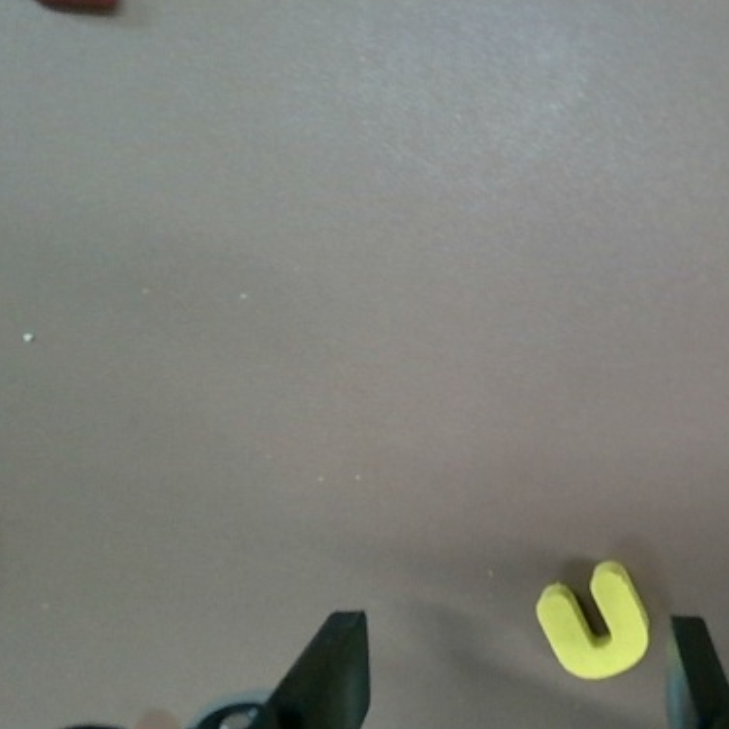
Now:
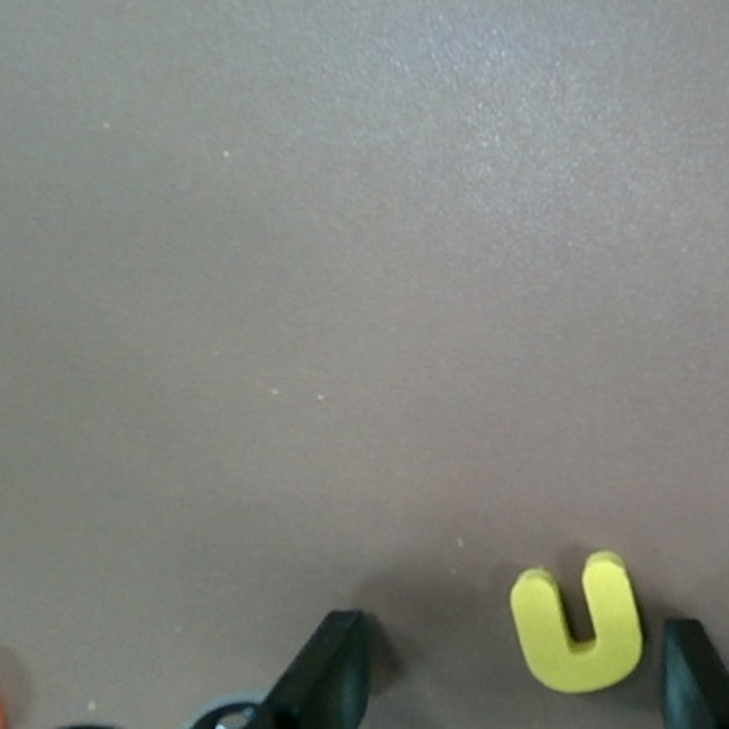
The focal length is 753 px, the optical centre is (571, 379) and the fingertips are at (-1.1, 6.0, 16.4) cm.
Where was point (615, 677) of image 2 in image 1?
[629, 665]
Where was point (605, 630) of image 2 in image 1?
[616, 626]
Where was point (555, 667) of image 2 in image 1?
[581, 659]
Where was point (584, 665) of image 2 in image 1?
[604, 657]
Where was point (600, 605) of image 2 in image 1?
[608, 606]
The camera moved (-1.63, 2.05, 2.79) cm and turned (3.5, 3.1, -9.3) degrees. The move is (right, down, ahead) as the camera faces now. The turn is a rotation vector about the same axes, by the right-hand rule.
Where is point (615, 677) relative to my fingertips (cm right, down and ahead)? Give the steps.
Same point in image 1: (629, 665)
Lens distortion: small
Without the rotation = (629, 665) rotated by (-3.5, -3.1, 9.3) degrees = (537, 721)
Disparity in x = 537 − 615 = -78 px
Pixels from centre = 537 − 571 = -34 px
Depth = (focal length × move right − pixels from centre × move ahead) ÷ disparity = (753 × (-1.63) − (-34) × 2.79) ÷ (-78) = (-1227.39 − (-94.86)) ÷ (-78) = -1132.53 ÷ (-78) = 14.5 cm
Right of the camera = (x − centre x) × depth ÷ focal length = (615 − 571) × 14.5 ÷ 753 = 0.8 cm
Down from the camera = (y − centre y) × depth ÷ focal length = (677 − 379) × 14.5 ÷ 753 = 5.7 cm
From the fingertips = (right, down, depth) − fingertips = (0.8, 5.7, 14.5) − (-1.1, 6.0, 16.4) = (1.9, -0.3, -1.9) cm
Would closing now pinch that exact spot? yes
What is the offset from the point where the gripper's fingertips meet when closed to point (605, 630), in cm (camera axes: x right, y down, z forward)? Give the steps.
Same point in image 1: (616, 626)
Lens distortion: small
Without the rotation = (616, 626) rotated by (-3.5, -3.1, 9.3) degrees = (531, 679)
Disparity in x = 531 − 605 = -74 px
Pixels from centre = 531 − 571 = -40 px
Depth = (focal length × move right − pixels from centre × move ahead) ÷ disparity = (753 × (-1.63) − (-40) × 2.79) ÷ (-74) = (-1227.39 − (-111.6)) ÷ (-74) = -1115.79 ÷ (-74) = 15.1 cm
Right of the camera = (x − centre x) × depth ÷ focal length = (605 − 571) × 15.1 ÷ 753 = 0.7 cm
Down from the camera = (y − centre y) × depth ÷ focal length = (630 − 379) × 15.1 ÷ 753 = 5.0 cm
From the fingertips = (right, down, depth) − fingertips = (0.7, 5.0, 15.1) − (-1.1, 6.0, 16.4) = (1.8, -1.0, -1.3) cm
Would closing now pinch that exact spot? maybe
